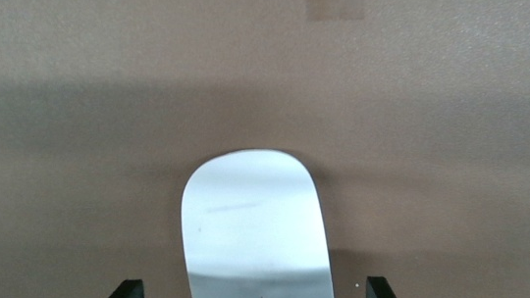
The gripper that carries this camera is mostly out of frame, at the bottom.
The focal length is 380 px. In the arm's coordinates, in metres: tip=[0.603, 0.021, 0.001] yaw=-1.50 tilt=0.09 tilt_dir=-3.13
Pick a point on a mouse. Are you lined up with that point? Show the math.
Mouse: at (254, 243)
Going straight down, the gripper lands at: (257, 283)
Gap right in the image ≈ 0.000 m
Gap up in the image ≈ 0.019 m
Image right, in the arm's axes = (cos(yaw), sin(yaw)) = (cos(-1.50), sin(-1.50)) = (0.071, -0.997)
Image up, in the arm's axes = (-sin(yaw), cos(yaw)) = (0.997, 0.071)
Move = gap right × image right + gap up × image up = 0.000 × (0.071, -0.997) + 0.019 × (0.997, 0.071) = (0.019, 0.001) m
New position = tip + move = (0.603, 0.021) + (0.019, 0.001) = (0.622, 0.022) m
Length of the move = √(0.019² + 0.001²) = 0.019 m
Lined up (within 0.02 m)? 0.019 < 0.02, so yes
